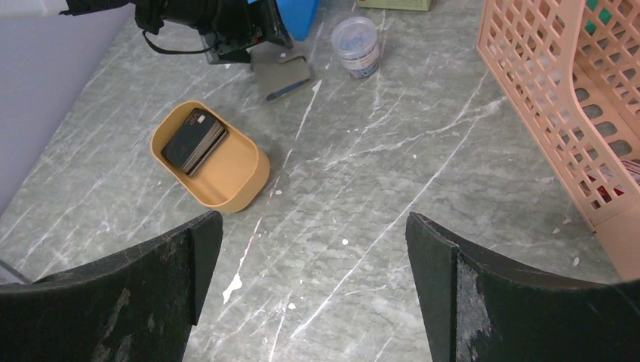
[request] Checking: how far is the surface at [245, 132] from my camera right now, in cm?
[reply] About 48.4 cm.
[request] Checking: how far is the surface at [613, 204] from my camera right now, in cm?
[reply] The camera is 26.9 cm from the surface at [613, 204].
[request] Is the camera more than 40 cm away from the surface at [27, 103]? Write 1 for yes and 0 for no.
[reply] 1
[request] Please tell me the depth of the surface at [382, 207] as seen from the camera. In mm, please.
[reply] About 382 mm from the camera.
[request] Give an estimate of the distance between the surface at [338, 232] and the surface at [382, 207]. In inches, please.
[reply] Best guess: 2.3 in.
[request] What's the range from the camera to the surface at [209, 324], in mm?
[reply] I'd say 394 mm.
